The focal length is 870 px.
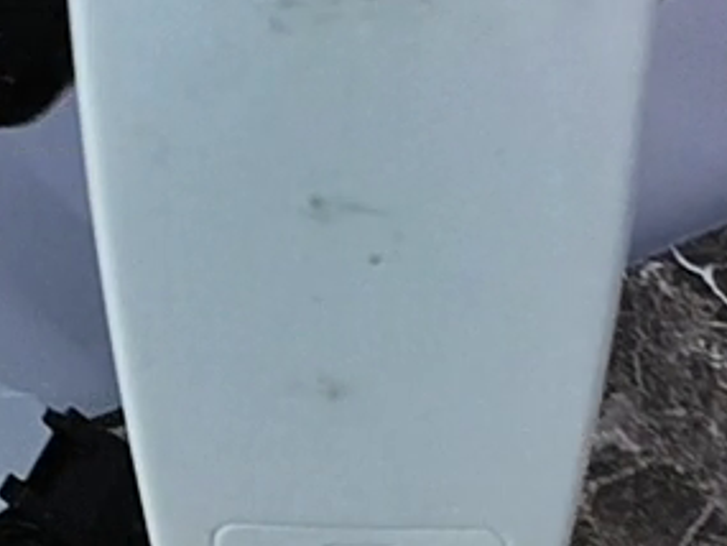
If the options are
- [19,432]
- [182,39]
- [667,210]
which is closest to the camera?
[182,39]

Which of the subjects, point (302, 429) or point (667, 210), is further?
point (667, 210)

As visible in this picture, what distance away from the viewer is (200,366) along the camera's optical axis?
0.200ft

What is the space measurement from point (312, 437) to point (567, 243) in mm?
23

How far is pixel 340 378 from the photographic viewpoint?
2.41 inches

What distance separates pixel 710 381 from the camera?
0.486 m

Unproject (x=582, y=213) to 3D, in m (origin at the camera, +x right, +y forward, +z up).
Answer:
(0.014, 0.055, 0.004)

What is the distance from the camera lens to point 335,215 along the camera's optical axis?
2.17 inches

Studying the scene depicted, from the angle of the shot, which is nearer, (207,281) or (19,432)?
(207,281)

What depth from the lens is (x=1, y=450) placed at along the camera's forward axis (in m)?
0.386

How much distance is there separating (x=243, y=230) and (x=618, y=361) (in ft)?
1.663

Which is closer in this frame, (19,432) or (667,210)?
(19,432)

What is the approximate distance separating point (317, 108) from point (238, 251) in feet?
0.036

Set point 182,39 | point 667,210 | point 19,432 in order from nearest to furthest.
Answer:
point 182,39 → point 19,432 → point 667,210

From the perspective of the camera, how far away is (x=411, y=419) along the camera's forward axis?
0.063m

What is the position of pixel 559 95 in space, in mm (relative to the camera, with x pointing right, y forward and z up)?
(12, 51, 11)

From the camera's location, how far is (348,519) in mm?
68

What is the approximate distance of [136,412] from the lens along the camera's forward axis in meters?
0.064

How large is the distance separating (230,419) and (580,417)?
2.6cm

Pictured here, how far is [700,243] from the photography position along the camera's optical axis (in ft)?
1.920

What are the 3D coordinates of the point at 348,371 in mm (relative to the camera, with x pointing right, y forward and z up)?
(-1, 61, -7)

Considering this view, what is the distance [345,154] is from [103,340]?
601 mm
